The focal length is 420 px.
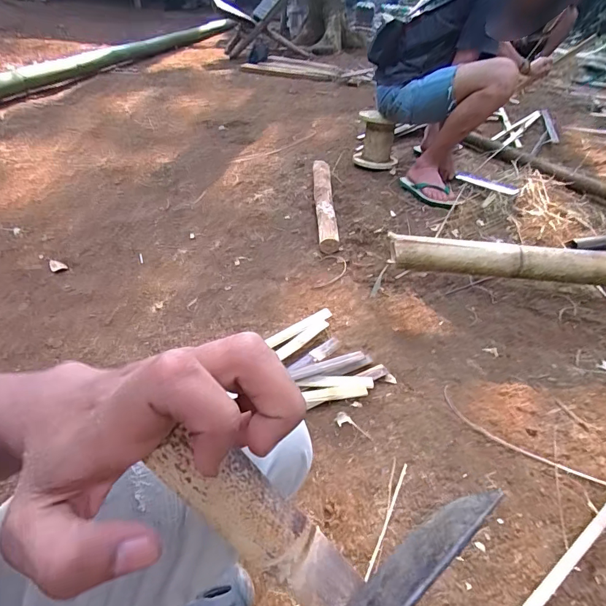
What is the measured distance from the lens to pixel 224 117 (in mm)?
2658

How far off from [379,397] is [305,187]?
3.356 feet

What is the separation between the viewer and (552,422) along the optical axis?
84.2 centimetres

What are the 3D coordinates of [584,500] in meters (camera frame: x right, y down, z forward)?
(0.473, 0.332, 0.711)

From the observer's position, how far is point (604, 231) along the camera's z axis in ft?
4.686

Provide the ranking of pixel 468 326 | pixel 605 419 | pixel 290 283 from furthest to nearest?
pixel 290 283
pixel 468 326
pixel 605 419

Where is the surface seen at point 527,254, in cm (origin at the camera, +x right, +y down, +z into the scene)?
(54.1, -11.6, 101.6)

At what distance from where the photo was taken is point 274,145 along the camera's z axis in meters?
2.068

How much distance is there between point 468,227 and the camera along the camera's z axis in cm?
144.0

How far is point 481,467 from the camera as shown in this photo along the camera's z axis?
29.74 inches

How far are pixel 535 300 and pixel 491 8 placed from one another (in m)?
0.997

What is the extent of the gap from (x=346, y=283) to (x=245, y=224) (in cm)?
46.4

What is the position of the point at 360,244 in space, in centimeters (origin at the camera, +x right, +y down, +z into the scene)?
(18.8, -19.0, 136.7)

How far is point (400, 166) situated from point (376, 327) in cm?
101.2

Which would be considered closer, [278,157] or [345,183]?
[345,183]

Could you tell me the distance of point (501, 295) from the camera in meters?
1.172

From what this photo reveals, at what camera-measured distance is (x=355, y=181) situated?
1728 mm

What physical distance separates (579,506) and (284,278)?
0.830 meters

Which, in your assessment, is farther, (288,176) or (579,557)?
(288,176)

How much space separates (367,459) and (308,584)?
1.956 feet

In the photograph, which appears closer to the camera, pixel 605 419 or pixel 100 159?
pixel 605 419

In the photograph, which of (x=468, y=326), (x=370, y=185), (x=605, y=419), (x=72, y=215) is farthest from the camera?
(x=370, y=185)

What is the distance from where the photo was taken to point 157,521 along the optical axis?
30.3cm
